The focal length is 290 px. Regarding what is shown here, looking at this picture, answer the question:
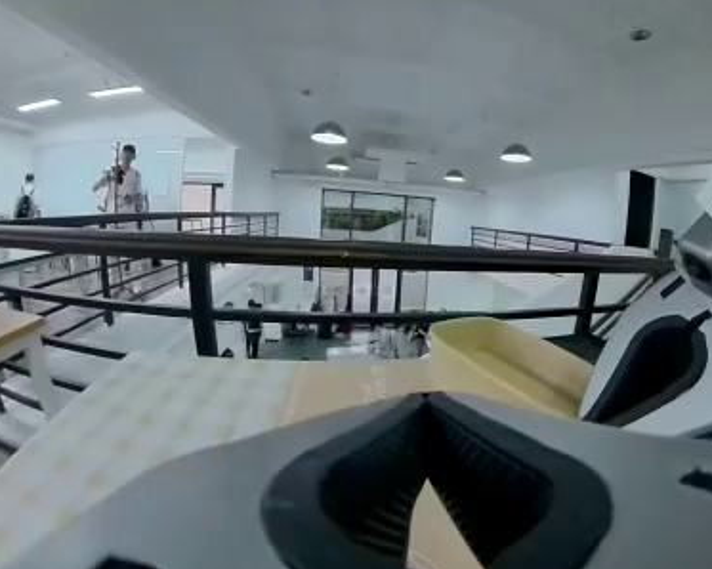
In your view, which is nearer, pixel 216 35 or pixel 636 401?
pixel 636 401

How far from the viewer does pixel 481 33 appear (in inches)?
101.26

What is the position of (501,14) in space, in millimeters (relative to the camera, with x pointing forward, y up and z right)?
(2159, 3087, 1501)

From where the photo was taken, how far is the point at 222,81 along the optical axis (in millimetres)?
3188

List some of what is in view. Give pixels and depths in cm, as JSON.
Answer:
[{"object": "container", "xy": [506, 352], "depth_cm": 27.6}]

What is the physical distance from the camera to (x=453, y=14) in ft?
7.780

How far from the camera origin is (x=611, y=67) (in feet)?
7.424

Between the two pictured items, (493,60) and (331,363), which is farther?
(493,60)

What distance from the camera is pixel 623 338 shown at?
0.415 ft

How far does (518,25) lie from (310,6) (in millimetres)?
2520

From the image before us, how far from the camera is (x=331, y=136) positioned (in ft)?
12.674

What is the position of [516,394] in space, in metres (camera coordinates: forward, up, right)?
(0.159, -0.072, 0.097)

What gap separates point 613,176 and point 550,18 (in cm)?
320.4

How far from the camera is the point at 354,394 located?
56.9 cm

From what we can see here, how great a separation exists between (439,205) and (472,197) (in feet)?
3.139

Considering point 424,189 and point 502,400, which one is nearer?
point 502,400

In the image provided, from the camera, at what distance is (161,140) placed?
475.3cm

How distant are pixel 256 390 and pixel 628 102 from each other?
5508 mm
